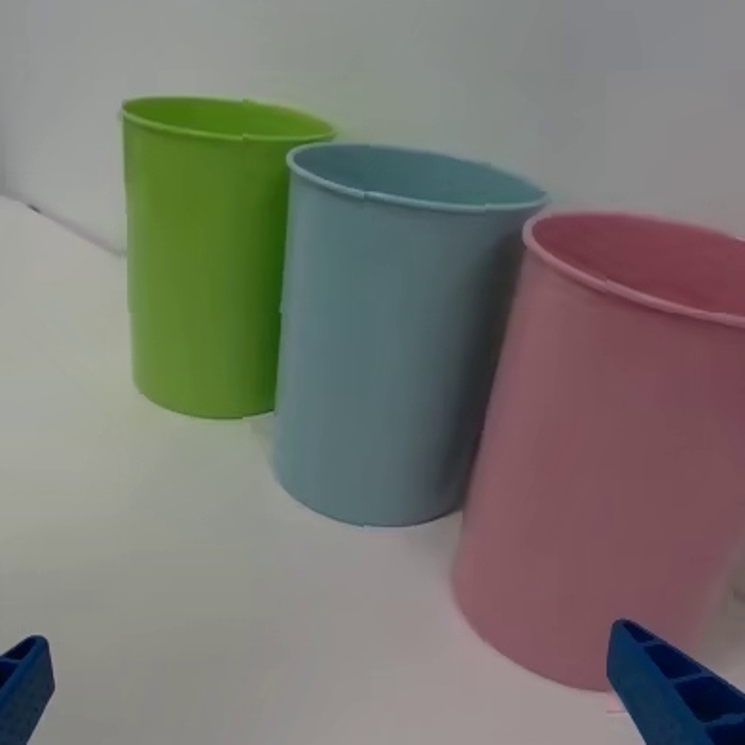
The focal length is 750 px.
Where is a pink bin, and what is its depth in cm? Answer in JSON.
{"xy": [639, 454], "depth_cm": 33.4}
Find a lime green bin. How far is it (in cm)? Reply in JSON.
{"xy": [211, 266], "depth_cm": 54.1}
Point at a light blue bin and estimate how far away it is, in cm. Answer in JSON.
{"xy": [393, 361], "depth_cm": 44.7}
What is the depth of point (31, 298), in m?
0.781
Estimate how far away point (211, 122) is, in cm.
62.3
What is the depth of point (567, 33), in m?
0.459
